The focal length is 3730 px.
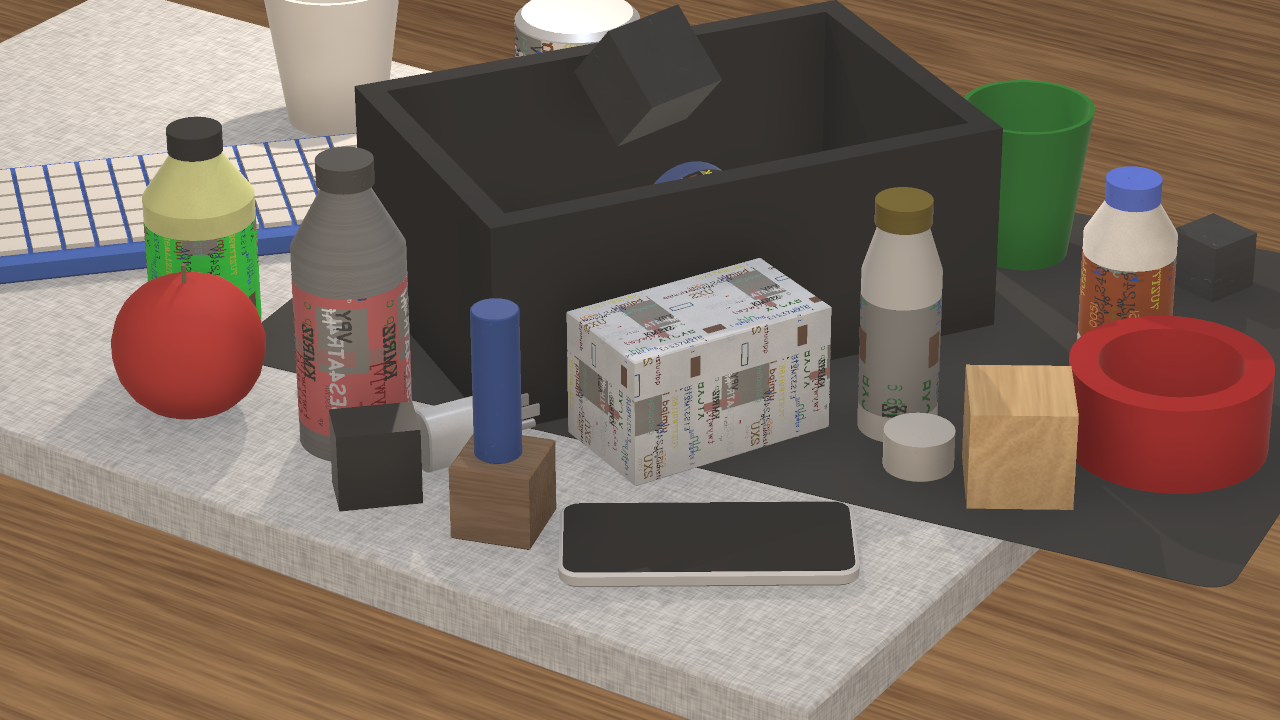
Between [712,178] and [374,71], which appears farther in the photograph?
[374,71]

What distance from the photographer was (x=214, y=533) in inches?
75.37

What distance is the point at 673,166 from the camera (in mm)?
2169

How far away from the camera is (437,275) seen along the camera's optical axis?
6.581 ft

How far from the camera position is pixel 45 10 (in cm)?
428.2

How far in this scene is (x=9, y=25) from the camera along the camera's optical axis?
167.07 inches

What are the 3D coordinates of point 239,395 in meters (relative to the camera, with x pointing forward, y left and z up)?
(1.967, 0.211, -0.019)

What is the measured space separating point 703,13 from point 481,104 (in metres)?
2.19

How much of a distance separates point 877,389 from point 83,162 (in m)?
0.56

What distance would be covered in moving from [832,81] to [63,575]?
1.22 m

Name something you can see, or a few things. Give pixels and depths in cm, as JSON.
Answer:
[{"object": "bottle", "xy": [1128, 252], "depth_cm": 198.8}, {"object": "cube", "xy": [1215, 257], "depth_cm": 208.7}]

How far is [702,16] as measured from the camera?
4260mm

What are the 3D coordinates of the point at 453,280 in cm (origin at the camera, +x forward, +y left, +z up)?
(198.3, 9.9, 4.2)

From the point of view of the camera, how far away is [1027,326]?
2.08m

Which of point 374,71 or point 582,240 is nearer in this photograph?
point 582,240

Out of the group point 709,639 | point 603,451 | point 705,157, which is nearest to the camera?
point 709,639

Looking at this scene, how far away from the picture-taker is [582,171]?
2144 mm

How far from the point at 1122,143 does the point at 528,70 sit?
193.6 cm
